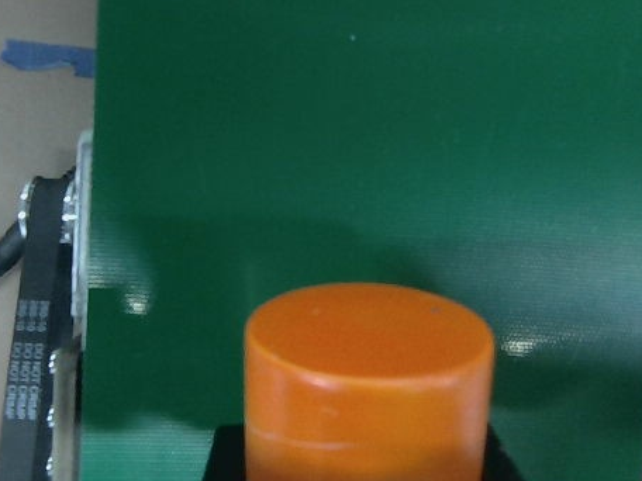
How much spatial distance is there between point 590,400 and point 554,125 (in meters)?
0.070

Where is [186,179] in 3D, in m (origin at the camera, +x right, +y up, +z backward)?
(-0.032, 0.015, -0.154)

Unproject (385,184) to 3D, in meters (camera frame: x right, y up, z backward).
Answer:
(0.015, 0.013, -0.158)

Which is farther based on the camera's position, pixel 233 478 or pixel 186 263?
pixel 186 263

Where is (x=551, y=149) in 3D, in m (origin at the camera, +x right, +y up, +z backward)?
(0.056, 0.022, -0.159)

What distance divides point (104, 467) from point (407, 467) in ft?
0.281

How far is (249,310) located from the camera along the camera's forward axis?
160 millimetres

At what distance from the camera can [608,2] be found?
155mm

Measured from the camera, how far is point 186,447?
6.42 inches

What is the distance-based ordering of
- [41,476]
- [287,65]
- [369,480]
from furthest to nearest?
[41,476] > [287,65] > [369,480]

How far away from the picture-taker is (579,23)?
0.155 metres

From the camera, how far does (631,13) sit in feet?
0.512

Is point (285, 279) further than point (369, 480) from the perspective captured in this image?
Yes

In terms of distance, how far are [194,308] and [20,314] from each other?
5.5 cm

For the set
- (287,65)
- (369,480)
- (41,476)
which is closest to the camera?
(369,480)

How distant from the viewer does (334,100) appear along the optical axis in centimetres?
15.4

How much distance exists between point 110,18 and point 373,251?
0.082 m

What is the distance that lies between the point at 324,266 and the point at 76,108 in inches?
4.55

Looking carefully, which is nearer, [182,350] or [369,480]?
[369,480]

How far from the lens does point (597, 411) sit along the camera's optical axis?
16.9 cm

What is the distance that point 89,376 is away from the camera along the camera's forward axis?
0.520 ft

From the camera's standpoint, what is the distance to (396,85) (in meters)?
0.155

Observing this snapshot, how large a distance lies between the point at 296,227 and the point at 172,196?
0.031m
